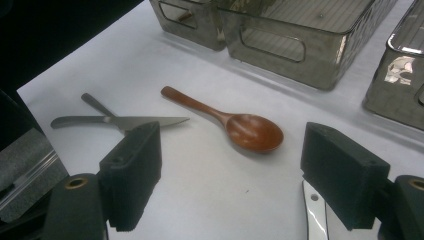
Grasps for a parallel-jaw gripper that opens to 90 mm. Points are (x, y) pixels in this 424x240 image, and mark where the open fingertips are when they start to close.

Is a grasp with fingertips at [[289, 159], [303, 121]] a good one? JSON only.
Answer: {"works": false, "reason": "slips"}

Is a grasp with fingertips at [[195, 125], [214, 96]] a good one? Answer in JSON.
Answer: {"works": true}

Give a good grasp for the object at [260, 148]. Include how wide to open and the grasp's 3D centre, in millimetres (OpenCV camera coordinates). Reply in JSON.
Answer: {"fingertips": [[205, 124], [219, 104]], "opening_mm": 32, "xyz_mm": [1, -7, 264]}

